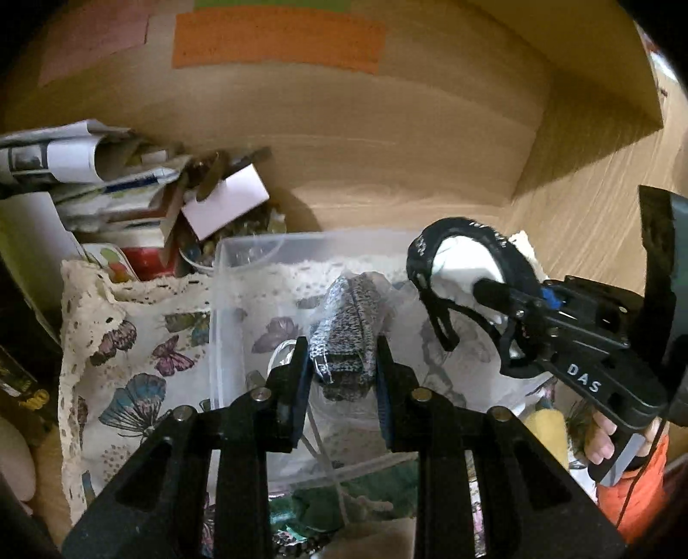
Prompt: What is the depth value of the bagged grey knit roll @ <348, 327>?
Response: 0.117 m

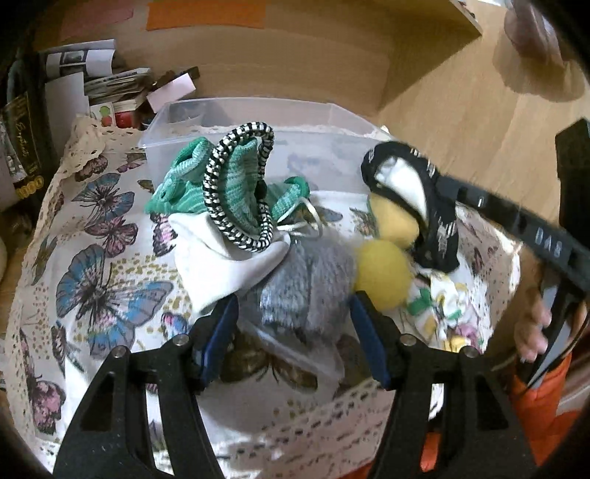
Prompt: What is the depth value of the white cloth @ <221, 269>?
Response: 0.098 m

